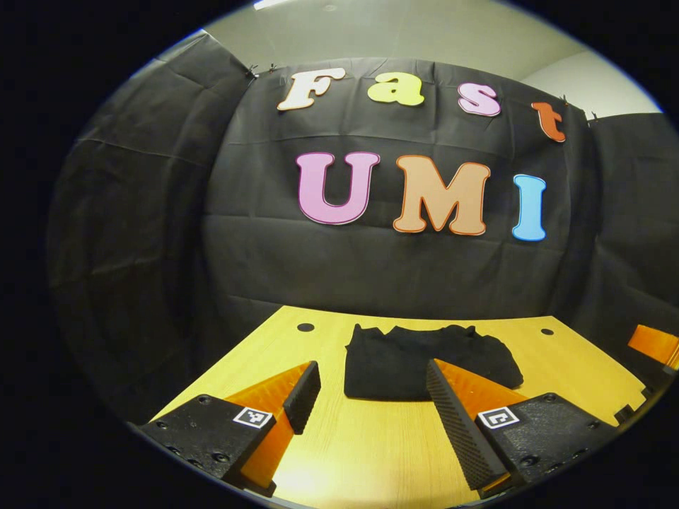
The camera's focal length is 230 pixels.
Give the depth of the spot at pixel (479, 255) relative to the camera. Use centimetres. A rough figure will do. 67
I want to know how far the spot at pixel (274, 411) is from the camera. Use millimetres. 76
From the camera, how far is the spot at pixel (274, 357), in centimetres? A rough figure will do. 46
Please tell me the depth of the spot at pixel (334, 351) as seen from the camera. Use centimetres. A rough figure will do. 49
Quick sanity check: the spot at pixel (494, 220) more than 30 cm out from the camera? Yes
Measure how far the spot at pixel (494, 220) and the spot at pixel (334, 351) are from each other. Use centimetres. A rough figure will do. 71
